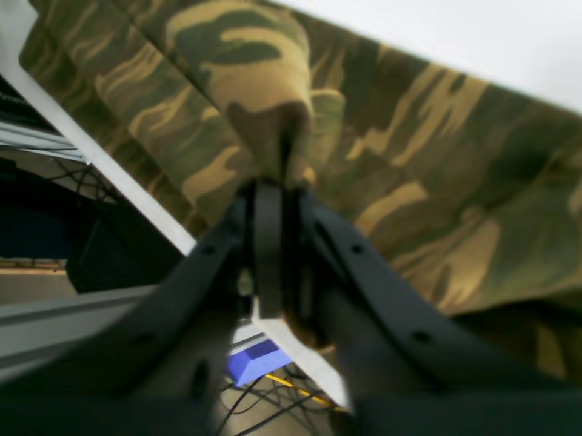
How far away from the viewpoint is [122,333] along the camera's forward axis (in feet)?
0.189

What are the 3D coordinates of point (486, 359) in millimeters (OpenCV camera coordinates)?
(31, 23, 54)

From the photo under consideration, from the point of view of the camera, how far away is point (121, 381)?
0.048 m

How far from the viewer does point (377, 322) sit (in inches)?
2.47

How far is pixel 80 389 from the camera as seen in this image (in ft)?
0.153

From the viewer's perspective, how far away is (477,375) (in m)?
0.050

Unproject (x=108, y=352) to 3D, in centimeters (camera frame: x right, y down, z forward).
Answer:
(-3.0, 2.2, 5.3)

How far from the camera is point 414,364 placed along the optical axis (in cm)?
5.3

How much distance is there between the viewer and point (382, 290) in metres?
0.069

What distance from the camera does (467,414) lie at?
0.131ft

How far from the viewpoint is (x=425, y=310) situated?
0.064 meters
